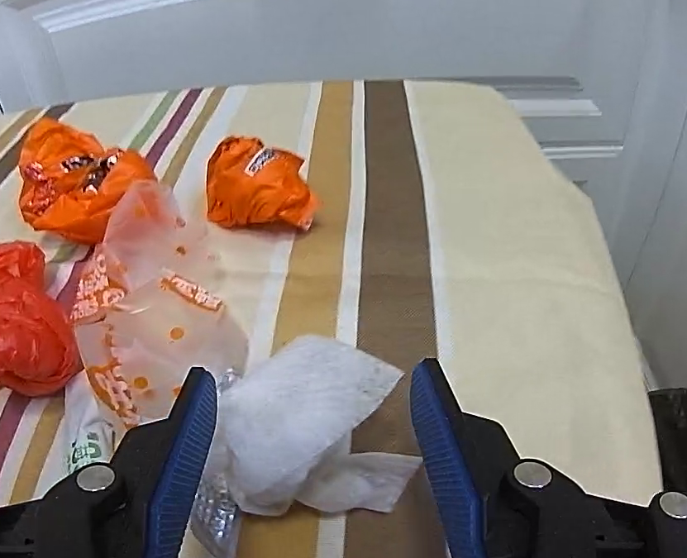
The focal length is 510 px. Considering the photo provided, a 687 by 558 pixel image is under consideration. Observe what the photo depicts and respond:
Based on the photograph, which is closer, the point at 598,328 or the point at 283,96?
the point at 598,328

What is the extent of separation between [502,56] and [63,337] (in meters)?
0.512

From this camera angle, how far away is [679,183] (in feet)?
1.747

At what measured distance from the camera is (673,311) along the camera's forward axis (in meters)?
0.577

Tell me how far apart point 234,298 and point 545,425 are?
0.132 meters

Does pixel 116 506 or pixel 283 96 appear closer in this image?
pixel 116 506

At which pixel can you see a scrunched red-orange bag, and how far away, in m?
(12,327), 0.151 m

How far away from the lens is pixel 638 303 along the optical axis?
0.667m

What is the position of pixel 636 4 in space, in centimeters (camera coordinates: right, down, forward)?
(34.7, -31.0, 45.3)

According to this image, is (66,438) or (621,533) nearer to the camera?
(621,533)

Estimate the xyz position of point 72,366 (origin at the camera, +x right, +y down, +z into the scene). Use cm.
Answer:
(-10.2, 3.5, 17.1)

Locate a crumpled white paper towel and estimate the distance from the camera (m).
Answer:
(306, 426), 0.125 m

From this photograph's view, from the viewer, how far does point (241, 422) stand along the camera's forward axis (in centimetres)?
12.6

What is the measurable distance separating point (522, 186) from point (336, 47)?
307 mm

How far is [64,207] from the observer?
215 mm

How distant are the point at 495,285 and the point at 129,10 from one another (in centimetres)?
44.6

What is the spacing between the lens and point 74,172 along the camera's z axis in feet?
0.736

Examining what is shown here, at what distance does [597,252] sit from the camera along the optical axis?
0.738ft

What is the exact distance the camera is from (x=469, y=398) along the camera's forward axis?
17.0 centimetres
